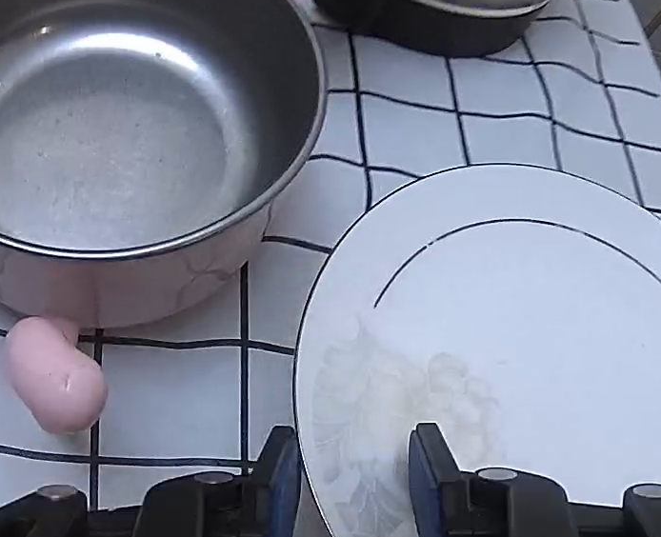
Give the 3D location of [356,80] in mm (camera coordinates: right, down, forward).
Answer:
(11, -80, 297)

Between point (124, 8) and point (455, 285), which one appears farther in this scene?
point (124, 8)

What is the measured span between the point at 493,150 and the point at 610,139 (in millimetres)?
74

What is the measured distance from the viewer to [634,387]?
0.20 meters

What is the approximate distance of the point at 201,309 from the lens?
232 millimetres

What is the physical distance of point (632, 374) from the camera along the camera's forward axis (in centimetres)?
19.7

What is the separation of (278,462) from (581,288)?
4.82 inches

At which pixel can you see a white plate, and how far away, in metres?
[546, 343], 0.195 metres

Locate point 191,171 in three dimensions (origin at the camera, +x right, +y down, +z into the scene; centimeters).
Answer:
(-4.5, -3.1, 22.7)

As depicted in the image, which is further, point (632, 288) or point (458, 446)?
point (632, 288)

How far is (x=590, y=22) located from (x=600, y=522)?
345 mm

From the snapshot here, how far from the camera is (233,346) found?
0.23 metres

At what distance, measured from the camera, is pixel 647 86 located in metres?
0.36

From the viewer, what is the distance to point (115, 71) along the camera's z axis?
8.96 inches

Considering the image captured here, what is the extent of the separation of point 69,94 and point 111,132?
2.0 cm

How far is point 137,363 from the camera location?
0.22 m

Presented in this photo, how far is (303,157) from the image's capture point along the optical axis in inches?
7.20

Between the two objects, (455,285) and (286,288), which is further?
(286,288)
